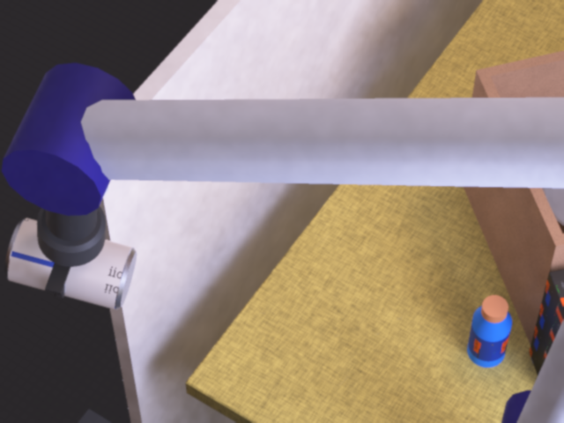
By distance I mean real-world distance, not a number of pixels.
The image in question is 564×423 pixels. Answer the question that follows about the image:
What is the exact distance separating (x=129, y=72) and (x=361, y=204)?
1086 mm

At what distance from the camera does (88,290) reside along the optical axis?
157.2 cm

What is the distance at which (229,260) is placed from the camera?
6.662ft

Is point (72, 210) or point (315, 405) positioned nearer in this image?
point (72, 210)

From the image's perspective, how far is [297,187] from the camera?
2129 millimetres

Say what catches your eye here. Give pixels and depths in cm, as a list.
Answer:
- can [81,280]: 156.8 cm

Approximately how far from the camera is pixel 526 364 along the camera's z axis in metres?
1.88

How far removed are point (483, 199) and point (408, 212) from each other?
0.11 metres

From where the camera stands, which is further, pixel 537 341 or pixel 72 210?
pixel 537 341

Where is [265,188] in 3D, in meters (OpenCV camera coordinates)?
(-0.021, -0.030, 2.022)

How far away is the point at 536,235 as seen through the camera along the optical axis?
69.99 inches

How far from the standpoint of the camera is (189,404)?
2.16m

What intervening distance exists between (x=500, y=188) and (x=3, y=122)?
132.4cm

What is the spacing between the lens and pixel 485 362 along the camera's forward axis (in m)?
1.87

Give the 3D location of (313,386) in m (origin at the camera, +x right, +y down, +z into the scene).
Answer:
(0.037, 0.209, 1.869)

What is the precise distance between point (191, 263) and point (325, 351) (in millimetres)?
195

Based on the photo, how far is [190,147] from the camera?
4.286ft
